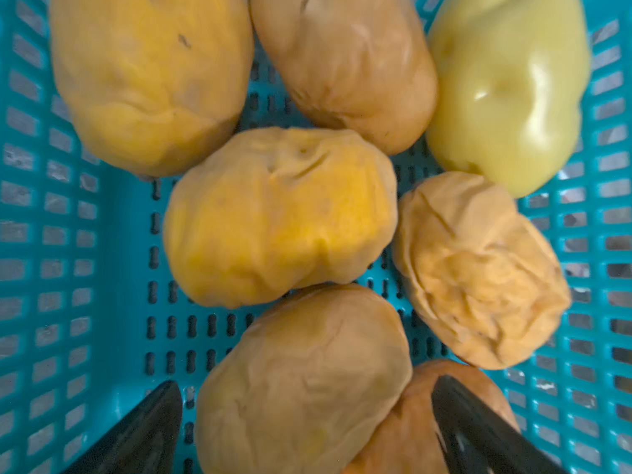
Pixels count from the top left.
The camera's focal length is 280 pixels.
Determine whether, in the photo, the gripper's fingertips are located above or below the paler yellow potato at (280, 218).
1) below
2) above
1)
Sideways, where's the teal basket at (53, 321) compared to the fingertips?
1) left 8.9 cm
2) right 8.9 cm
1)
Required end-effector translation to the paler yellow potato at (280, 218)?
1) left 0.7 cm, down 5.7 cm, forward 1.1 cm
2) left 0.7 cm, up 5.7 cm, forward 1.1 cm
2)
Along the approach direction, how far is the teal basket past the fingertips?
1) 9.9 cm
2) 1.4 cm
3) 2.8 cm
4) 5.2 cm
2)
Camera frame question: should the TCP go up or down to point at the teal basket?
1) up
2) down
1)
